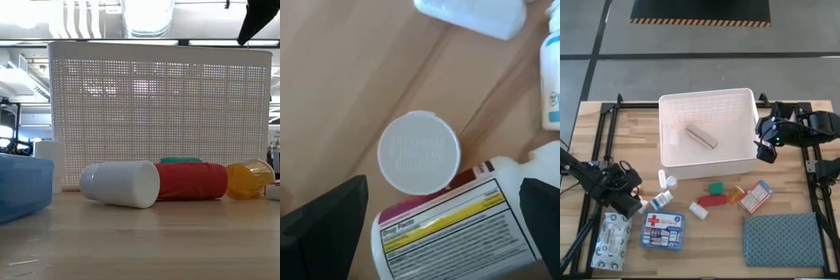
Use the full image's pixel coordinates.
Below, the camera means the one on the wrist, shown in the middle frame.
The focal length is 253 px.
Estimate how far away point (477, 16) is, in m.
0.175
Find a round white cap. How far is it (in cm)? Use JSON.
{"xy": [418, 152], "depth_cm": 13.7}
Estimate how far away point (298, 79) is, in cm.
21.7
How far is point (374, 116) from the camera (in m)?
0.206
